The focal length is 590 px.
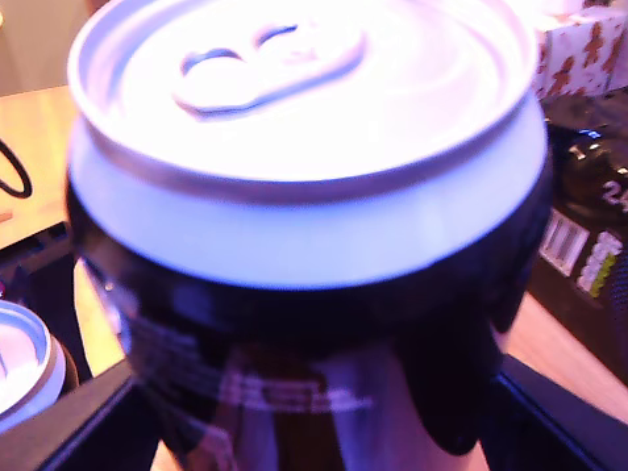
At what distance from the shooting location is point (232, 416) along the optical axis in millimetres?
71

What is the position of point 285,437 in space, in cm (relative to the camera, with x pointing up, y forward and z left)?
(-2.5, 7.3, 0.4)

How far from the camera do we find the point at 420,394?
2.88 inches

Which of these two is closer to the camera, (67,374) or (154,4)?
(154,4)

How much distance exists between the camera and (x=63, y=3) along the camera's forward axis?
1.70 meters

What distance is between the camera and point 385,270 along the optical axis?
0.06 m

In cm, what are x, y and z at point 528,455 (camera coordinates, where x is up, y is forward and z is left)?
(-3.7, 10.1, -3.6)

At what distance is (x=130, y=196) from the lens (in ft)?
0.20

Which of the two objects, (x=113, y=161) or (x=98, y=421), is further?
(x=98, y=421)

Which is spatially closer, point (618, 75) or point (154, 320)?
point (154, 320)

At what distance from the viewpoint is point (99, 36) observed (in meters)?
0.07

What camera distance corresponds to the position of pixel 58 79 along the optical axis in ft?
5.90

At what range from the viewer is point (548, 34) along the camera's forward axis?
0.48 m

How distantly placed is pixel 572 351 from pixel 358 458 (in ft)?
1.10

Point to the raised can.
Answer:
(307, 241)

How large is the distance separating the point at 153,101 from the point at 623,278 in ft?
1.09

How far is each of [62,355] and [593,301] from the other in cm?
29.7

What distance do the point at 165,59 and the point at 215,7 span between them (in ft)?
0.04
